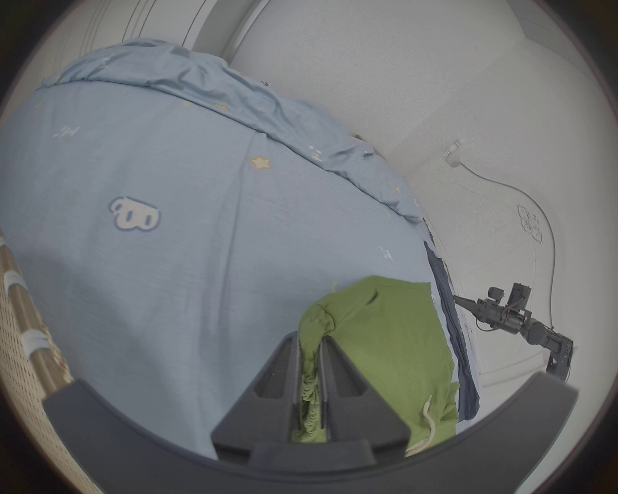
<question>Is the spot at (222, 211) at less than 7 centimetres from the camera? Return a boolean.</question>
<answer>False</answer>
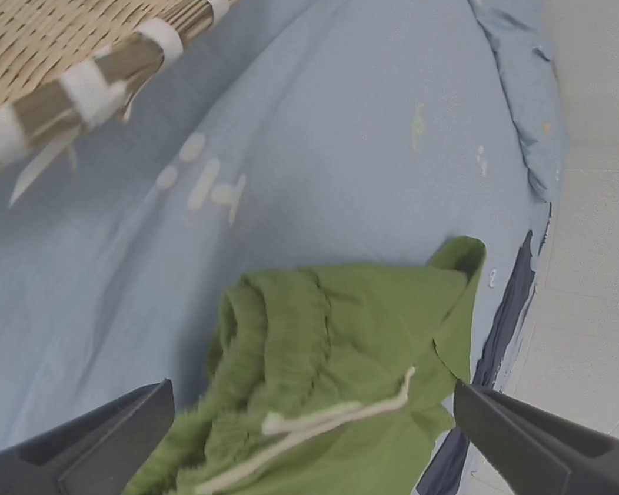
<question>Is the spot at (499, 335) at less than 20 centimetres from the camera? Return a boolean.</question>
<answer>False</answer>
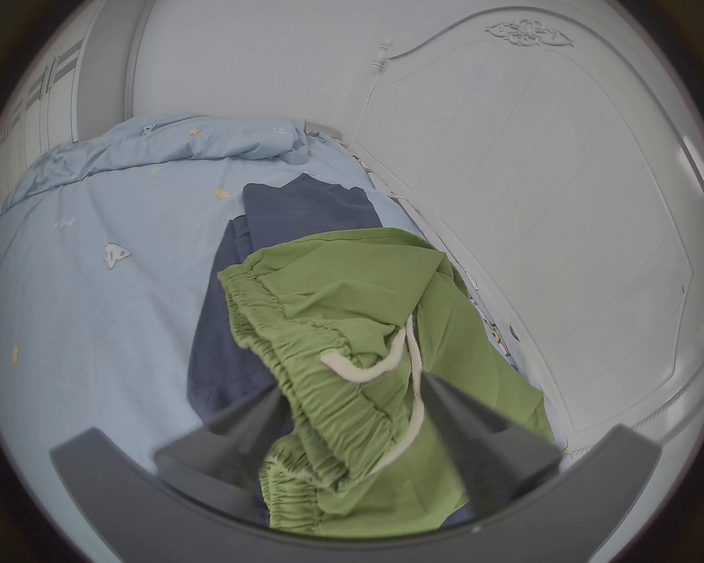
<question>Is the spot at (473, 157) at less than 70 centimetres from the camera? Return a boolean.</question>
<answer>True</answer>
